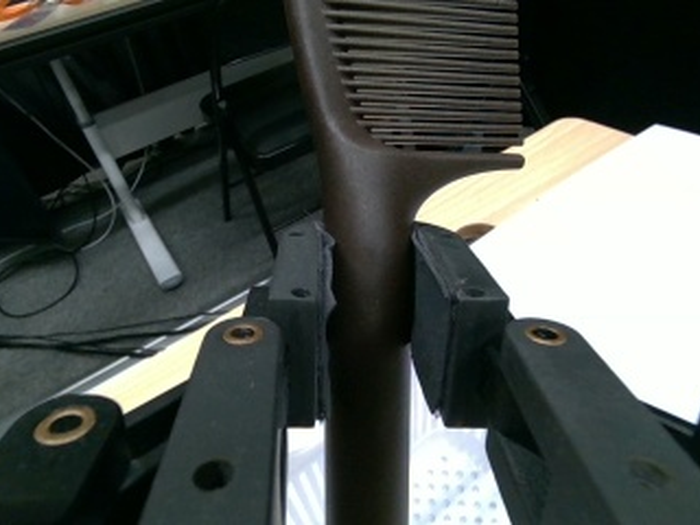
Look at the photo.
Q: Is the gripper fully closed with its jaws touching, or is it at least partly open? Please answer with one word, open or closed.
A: Open
Q: nearer the camera? the surface at 447,377 or the surface at 677,331
A: the surface at 447,377
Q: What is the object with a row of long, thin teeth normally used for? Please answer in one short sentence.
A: It is normally used for detangling and styling hair.
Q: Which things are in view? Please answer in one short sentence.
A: A brown comb, black gripper fingers, a wooden tabletop, a white sheet-like surface, a dark chair, a metal table leg and some cables are in view.
